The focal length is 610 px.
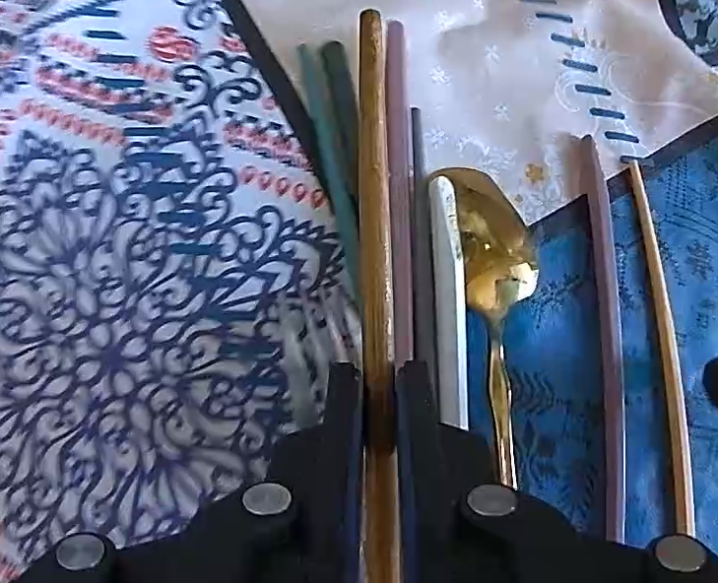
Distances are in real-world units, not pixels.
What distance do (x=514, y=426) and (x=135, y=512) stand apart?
0.110 m

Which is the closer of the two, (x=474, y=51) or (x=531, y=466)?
(x=531, y=466)

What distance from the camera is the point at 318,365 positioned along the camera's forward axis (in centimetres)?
16.5

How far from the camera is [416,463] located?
0.302 ft

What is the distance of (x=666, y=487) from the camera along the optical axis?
0.175 meters

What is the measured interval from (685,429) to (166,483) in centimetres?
16.1

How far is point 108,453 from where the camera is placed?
0.152 metres

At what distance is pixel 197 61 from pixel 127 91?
2.4 centimetres

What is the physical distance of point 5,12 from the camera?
0.551 feet

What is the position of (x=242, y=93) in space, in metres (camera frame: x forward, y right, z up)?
(0.174, -0.036, 0.059)

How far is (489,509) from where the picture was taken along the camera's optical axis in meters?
0.079

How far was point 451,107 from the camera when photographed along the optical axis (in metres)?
0.186

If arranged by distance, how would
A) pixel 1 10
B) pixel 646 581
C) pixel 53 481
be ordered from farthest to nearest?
pixel 1 10 > pixel 53 481 > pixel 646 581

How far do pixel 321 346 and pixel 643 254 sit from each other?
4.42 inches

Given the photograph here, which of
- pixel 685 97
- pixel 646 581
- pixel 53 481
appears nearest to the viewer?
pixel 646 581

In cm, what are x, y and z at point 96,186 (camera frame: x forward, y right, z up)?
(16.2, -7.7, 2.9)

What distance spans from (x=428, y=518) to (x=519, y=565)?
1.7 centimetres

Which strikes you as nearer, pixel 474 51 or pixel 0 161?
pixel 0 161

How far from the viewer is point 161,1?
0.177 metres

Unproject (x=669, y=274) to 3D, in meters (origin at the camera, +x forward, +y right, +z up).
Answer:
(0.190, 0.107, 0.004)

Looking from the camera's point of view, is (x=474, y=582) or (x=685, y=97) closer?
(x=474, y=582)

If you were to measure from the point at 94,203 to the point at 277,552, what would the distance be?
4.82 inches

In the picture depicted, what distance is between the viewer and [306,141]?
0.568ft
